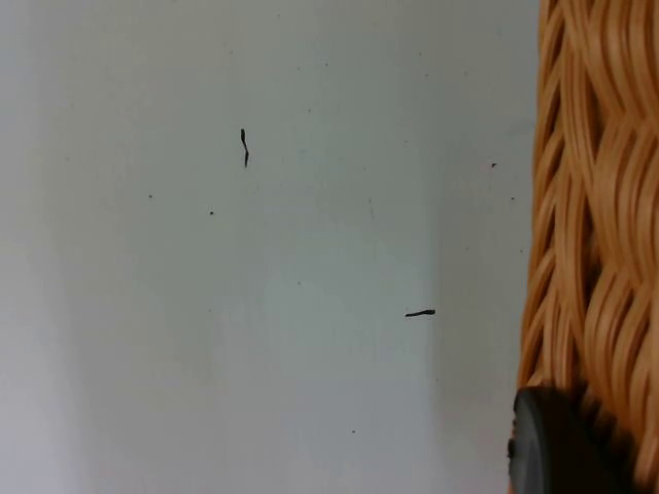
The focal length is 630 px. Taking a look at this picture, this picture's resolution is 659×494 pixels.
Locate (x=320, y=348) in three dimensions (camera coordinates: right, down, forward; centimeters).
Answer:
(-0.5, 3.6, 25.1)

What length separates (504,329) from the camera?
0.282 m

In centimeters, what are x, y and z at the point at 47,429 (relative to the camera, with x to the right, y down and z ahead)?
(-9.8, 5.9, 21.9)

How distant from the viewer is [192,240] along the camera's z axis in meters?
0.229

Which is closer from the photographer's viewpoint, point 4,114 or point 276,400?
point 4,114

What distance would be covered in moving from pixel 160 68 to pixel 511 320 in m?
0.179

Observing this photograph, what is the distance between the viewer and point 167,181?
22.4 centimetres

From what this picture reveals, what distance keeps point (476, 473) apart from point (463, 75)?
176 millimetres

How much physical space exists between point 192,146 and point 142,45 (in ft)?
0.121

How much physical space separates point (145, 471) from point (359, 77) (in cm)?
16.9

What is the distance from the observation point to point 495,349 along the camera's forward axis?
28.2 centimetres

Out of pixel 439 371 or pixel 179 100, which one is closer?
pixel 179 100

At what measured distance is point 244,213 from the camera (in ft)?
0.768

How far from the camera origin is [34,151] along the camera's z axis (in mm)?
210

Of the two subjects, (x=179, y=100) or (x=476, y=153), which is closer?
(x=179, y=100)

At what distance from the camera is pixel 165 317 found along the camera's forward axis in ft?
0.753

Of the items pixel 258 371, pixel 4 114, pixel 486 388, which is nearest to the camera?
pixel 4 114

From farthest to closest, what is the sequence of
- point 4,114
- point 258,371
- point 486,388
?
point 486,388 → point 258,371 → point 4,114

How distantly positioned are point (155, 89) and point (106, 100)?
0.017 m

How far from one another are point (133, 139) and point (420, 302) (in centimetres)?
13.0

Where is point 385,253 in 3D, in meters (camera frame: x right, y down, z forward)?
(0.021, -0.002, 0.257)

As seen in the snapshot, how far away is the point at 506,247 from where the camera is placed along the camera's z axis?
0.278 meters

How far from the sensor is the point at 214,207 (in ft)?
0.755
